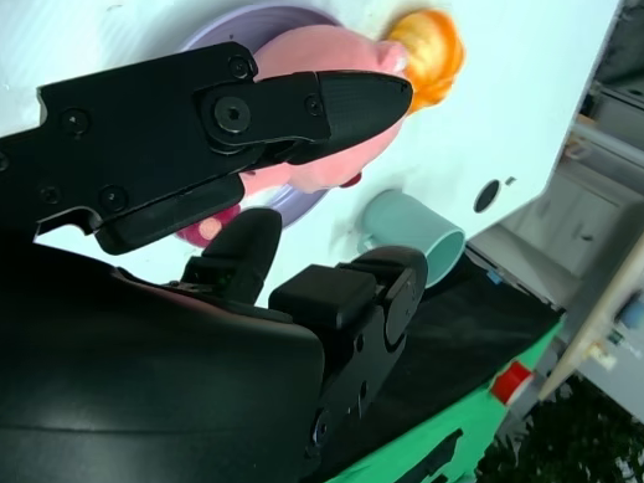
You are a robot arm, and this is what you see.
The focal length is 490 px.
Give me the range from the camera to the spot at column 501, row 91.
58 centimeters
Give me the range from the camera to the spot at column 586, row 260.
212 centimeters
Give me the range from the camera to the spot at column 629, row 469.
316 centimeters
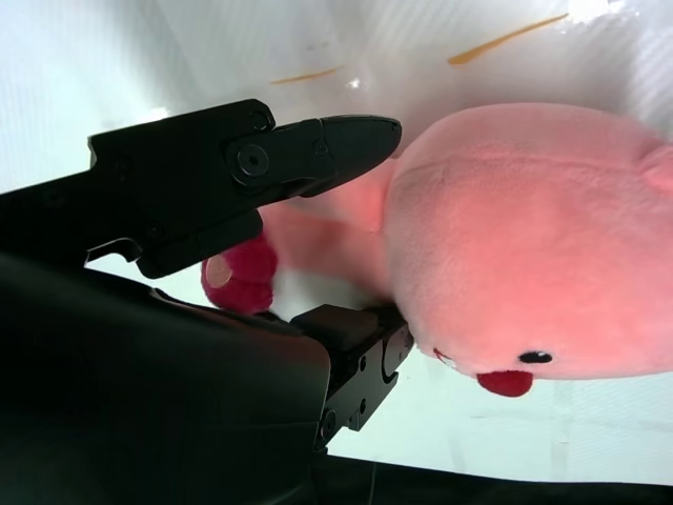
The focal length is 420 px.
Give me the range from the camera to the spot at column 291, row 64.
18 centimeters
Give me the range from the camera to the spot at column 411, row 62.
16 centimeters
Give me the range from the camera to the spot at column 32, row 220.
6 centimeters
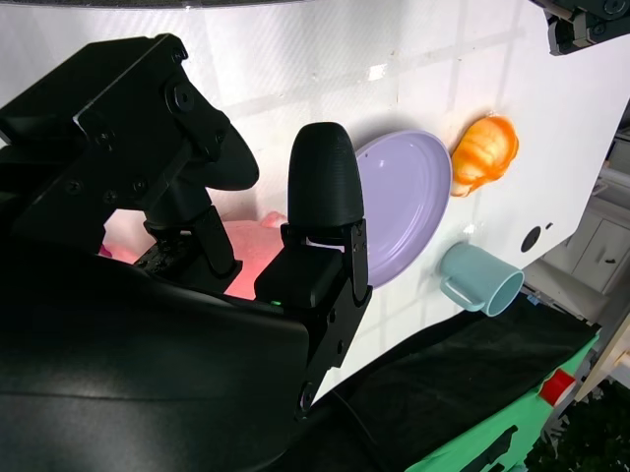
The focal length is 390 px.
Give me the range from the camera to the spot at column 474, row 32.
38 centimeters
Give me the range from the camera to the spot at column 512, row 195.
60 centimeters
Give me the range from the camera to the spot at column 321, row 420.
92 centimeters
